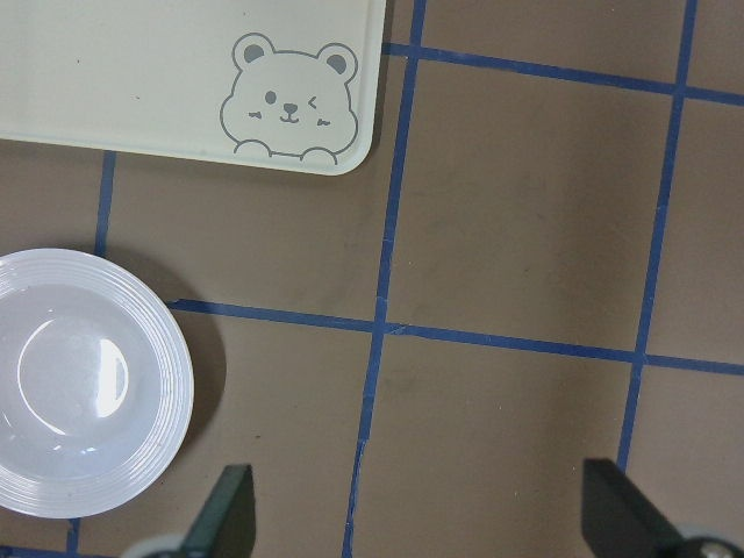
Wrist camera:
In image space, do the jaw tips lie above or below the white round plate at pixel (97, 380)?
In the image, the jaw tips are below the white round plate at pixel (97, 380).
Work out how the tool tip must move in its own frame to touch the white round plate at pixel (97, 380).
You'd move 254 millimetres left, 59 millimetres down and 304 millimetres forward.
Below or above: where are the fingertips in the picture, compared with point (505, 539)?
In the picture, the fingertips are above point (505, 539).
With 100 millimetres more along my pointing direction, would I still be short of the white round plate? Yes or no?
Yes
